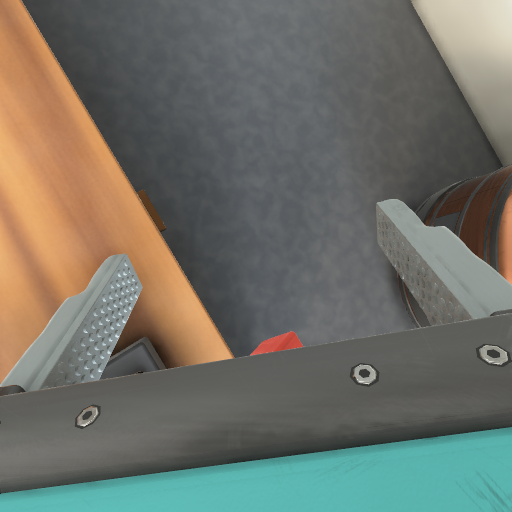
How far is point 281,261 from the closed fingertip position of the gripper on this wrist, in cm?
91.1

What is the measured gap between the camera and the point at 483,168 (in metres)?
1.270

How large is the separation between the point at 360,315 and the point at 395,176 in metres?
0.500

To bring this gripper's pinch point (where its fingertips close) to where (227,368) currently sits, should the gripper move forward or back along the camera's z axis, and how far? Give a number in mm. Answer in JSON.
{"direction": "back", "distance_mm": 88}

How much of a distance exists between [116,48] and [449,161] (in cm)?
118.0

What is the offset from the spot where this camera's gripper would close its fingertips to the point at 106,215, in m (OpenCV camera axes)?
(-0.087, -0.020, 0.048)

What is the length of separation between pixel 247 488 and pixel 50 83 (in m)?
0.239

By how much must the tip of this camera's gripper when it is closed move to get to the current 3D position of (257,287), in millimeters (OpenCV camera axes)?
(7, 100, 882)

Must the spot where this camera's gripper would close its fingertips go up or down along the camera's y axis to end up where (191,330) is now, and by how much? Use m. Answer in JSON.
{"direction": "down", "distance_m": 0.049}

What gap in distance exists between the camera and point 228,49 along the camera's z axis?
1.090 meters

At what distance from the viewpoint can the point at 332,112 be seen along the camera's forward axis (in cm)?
115.2

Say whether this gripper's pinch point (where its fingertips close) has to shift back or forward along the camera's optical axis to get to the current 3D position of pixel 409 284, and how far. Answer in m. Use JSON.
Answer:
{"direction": "back", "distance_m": 0.033}

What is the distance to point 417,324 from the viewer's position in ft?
3.465

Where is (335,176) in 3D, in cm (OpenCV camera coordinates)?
(26.5, -26.5, 113.0)

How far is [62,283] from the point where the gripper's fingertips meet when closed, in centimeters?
11.6

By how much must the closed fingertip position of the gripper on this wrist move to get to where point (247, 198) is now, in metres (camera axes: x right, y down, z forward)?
(-0.024, -0.175, 0.903)

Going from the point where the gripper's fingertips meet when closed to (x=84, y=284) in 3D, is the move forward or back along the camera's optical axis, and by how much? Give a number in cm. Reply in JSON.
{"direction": "forward", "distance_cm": 4.2}

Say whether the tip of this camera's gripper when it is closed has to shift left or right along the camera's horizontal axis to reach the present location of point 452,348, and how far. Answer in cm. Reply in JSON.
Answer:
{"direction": "right", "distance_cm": 3.6}

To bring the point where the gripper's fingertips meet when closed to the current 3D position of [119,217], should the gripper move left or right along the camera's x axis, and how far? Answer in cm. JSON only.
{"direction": "left", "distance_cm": 8.0}

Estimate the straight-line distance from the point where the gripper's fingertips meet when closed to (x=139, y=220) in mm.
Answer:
88
